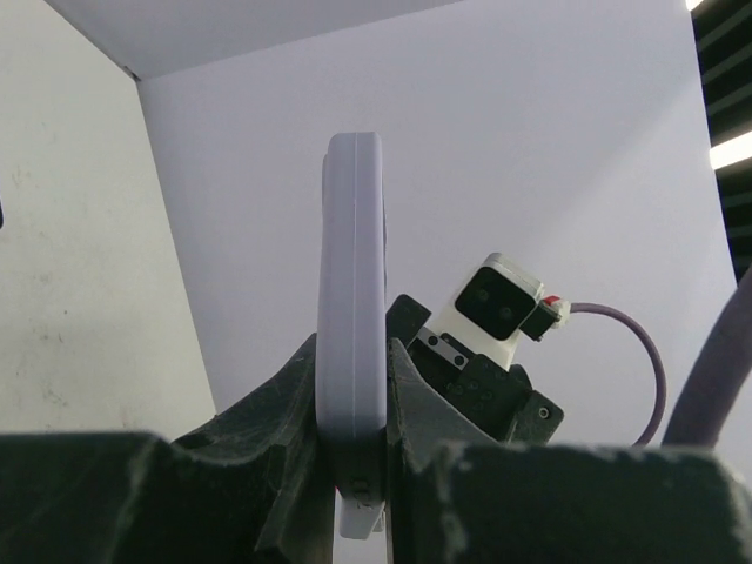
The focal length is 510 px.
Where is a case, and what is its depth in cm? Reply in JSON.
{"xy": [351, 270], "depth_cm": 9.9}
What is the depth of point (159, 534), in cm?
3.8
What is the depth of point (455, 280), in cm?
83.8
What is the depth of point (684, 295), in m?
0.844
